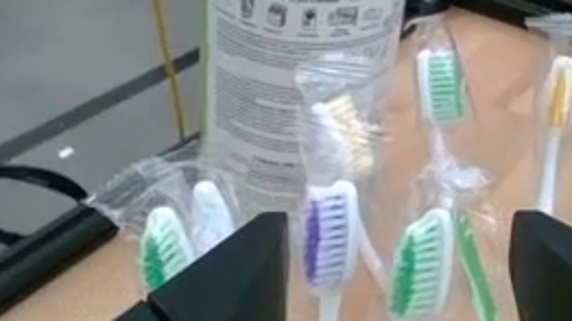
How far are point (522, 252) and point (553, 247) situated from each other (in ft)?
0.035

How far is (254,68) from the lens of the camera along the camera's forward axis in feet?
1.129

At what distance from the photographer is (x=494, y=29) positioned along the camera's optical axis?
67.4cm

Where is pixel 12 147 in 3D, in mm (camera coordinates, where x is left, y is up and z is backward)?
(702, 36, -1869)

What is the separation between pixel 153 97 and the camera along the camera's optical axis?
2.099 metres

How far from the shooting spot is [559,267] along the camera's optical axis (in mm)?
86

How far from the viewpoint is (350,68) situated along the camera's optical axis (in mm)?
348

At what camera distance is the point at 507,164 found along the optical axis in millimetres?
497

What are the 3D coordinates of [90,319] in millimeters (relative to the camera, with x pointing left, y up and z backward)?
(99, -80, -372)

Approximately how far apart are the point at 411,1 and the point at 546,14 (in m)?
0.143

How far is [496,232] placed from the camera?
0.436 metres

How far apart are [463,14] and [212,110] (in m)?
0.402

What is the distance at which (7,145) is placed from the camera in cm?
187.7

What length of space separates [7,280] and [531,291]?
0.325 metres

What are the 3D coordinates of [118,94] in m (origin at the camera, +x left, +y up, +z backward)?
(0.485, 0.194, -2.100)

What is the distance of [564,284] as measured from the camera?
85mm
